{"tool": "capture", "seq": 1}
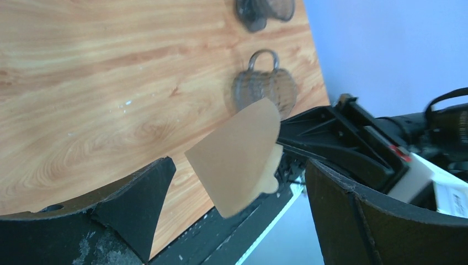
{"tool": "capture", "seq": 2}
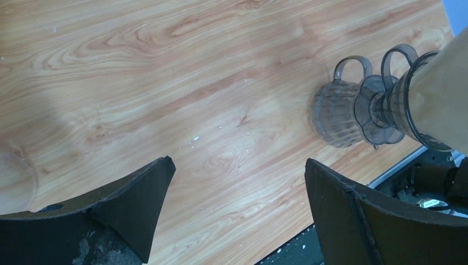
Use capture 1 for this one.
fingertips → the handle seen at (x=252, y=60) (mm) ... 363
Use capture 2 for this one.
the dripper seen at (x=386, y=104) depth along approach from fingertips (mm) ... 112
